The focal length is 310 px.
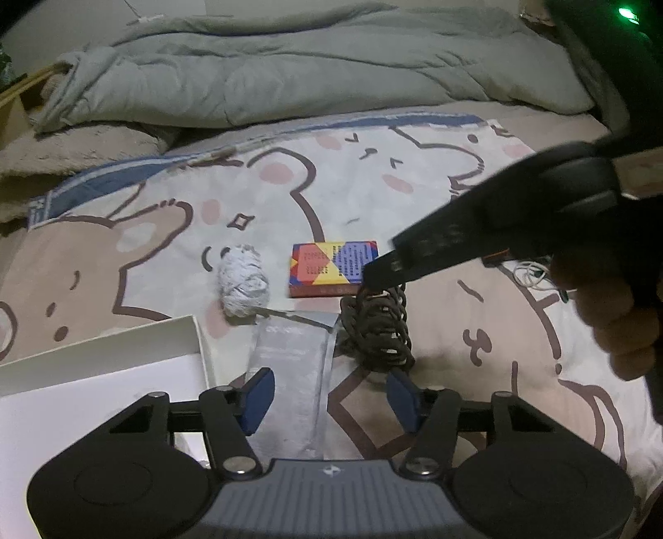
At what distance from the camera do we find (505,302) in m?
0.288

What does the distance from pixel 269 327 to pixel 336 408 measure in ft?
0.281

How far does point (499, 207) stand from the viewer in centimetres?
8.7

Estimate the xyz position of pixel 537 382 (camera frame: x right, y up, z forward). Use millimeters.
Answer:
(193, -74, 237)

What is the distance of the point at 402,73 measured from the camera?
0.576m

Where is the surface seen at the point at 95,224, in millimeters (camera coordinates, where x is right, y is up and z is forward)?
(-363, 122, 363)

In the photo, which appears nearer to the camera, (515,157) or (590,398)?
(590,398)

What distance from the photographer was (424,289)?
30.1 cm

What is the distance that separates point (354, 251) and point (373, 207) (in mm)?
95

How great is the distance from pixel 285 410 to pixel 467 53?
0.938 metres

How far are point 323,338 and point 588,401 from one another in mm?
275

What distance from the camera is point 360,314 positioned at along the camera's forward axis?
238mm

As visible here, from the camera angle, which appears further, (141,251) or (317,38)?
(317,38)

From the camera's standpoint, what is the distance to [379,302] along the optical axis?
9.25 inches

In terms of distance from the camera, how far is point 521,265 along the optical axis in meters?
0.318

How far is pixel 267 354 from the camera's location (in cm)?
24.1

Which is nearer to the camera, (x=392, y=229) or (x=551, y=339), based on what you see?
(x=551, y=339)

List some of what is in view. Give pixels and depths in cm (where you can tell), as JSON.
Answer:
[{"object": "white yarn ball", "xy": [243, 286], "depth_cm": 27.1}, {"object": "colourful flat box", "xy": [334, 268], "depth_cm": 30.2}, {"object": "grey duvet", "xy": [311, 66], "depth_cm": 53.3}, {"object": "brown coiled cord", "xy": [381, 328]}, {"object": "clear plastic packet", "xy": [290, 373]}]
